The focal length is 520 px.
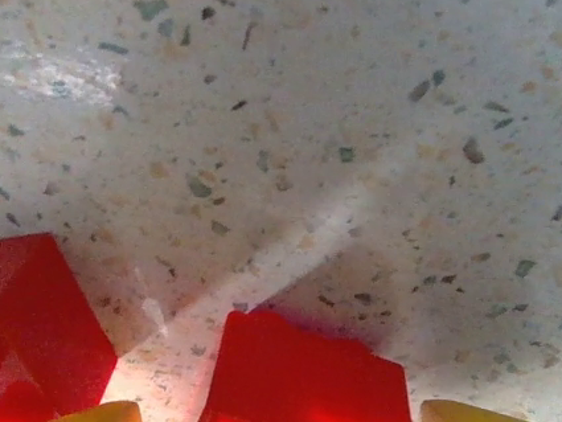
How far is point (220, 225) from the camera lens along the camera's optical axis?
0.266 feet

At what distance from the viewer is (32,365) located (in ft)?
0.252

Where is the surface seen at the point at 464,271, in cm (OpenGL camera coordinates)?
(2.9, -1.0, -8.2)

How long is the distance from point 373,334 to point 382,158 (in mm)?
35

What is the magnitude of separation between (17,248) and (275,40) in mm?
53

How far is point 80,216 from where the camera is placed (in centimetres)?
8.2

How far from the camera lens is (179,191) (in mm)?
78

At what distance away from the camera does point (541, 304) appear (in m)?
0.084

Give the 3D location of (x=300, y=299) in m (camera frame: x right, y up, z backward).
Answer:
(0.003, -0.015, -0.088)

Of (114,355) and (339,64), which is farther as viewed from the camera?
(114,355)

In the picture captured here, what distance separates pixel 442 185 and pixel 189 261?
41mm

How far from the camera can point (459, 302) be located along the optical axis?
8.5 cm

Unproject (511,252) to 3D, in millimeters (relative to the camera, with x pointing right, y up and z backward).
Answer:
(35, -6, -79)

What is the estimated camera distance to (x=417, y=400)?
100 mm

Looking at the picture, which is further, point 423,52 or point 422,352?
point 422,352

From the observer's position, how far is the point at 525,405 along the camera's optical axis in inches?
3.87

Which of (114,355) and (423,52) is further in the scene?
(114,355)

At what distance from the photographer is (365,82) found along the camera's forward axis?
0.219ft

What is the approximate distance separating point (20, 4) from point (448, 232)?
0.066 m

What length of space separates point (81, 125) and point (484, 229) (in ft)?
0.199

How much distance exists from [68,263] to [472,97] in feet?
0.225
